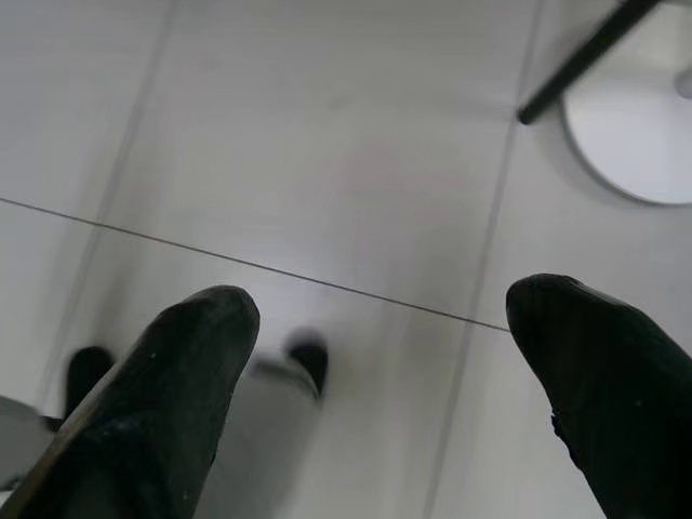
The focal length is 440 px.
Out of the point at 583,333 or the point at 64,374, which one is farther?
the point at 64,374

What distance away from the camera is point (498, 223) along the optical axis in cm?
70.2

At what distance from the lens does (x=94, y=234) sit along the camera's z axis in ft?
2.10

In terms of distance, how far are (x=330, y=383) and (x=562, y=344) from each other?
1.870ft

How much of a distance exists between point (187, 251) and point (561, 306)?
0.62 metres

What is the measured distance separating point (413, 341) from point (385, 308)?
0.06m

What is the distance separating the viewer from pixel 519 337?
0.320 ft

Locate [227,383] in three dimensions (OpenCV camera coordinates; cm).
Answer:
(-2.3, 2.5, 8.5)

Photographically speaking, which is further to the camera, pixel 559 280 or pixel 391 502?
pixel 391 502

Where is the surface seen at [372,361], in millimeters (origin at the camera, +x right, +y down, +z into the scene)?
(40, 156, 638)

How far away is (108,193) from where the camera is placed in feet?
2.14

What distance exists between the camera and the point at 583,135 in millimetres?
707

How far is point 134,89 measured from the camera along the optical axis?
697mm

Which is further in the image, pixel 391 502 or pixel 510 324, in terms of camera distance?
pixel 391 502

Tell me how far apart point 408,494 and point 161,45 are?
798 mm

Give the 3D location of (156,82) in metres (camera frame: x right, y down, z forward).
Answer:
(-0.306, -0.278, 0.704)

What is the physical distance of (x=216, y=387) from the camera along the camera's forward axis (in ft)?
0.26

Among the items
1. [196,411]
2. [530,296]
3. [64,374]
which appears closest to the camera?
[196,411]

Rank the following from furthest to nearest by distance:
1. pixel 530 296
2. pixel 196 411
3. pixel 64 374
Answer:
pixel 64 374
pixel 530 296
pixel 196 411

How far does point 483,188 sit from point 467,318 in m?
0.21

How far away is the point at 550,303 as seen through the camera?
0.09 meters

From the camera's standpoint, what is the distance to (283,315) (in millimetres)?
637

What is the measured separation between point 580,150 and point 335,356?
0.51 m
